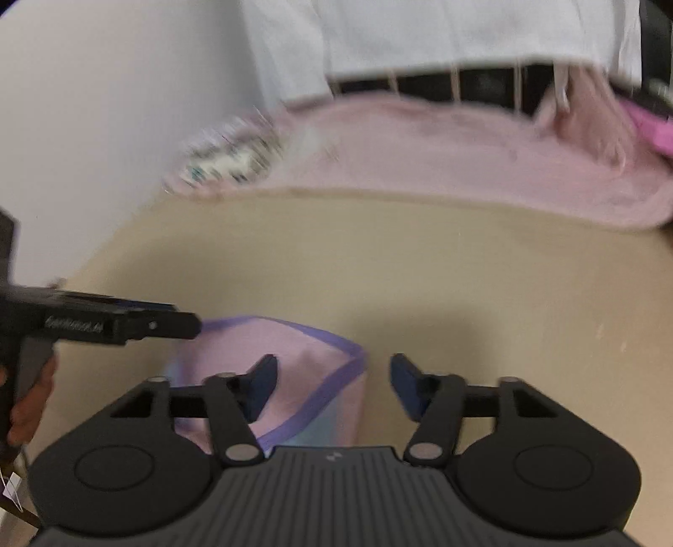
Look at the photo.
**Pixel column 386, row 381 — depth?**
19.3 centimeters

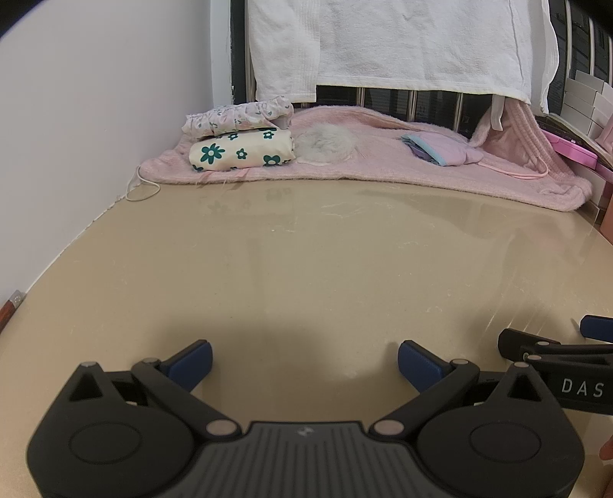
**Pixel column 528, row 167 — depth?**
48.3 centimeters

